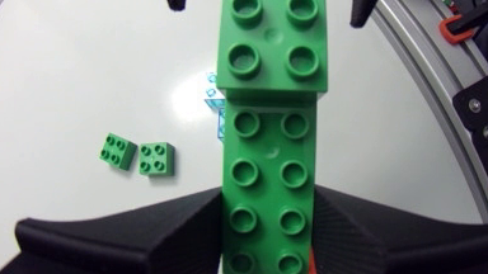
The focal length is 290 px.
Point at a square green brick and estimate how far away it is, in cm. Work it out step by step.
Position in the image: (273, 42)
Edges: (218, 44), (325, 47)
Apparent size = sqrt((325 - 218)**2 + (47 - 44)**2) = 107 px
Physical size ~ 3.3 cm
Distance = focal length * physical size / apparent size = 290 * 3.3 / 107 = 8.9 cm
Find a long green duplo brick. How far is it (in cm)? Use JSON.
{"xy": [267, 194], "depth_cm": 9.0}
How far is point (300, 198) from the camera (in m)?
0.090
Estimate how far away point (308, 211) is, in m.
0.090
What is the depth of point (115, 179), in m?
0.285
